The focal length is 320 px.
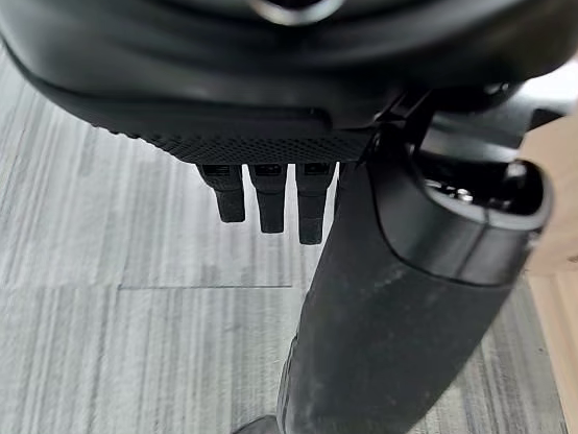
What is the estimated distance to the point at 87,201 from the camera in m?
0.622

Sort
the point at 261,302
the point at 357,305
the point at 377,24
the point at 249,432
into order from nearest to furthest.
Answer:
the point at 377,24 < the point at 357,305 < the point at 249,432 < the point at 261,302

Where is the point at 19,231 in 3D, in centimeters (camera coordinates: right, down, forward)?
(-48.9, 2.6, 59.1)

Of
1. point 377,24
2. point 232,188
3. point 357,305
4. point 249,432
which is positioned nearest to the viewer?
point 377,24

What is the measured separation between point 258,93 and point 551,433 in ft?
2.773

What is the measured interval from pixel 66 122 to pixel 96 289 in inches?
14.32

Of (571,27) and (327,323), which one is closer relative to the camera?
(571,27)

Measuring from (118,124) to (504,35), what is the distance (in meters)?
0.065

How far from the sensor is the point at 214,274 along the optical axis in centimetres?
60.0

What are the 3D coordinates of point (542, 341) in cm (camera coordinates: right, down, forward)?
(51.8, 25.5, 63.5)

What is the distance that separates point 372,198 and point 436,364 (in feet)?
0.125

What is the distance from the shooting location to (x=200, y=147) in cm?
8.5

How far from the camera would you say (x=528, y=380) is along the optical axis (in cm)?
60.7

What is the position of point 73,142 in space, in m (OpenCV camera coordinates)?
(-0.439, -0.152, 0.664)

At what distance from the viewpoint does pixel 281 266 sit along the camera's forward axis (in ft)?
2.028

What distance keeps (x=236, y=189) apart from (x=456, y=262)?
11.4 cm

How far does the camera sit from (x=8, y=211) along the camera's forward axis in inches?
23.73

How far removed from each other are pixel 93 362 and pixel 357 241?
24.49 inches

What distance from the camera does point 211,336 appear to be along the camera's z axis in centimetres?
56.5

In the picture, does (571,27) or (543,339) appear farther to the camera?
(543,339)

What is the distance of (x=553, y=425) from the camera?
58.6 cm

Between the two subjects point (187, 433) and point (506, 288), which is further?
point (187, 433)

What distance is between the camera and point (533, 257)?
23.51 inches
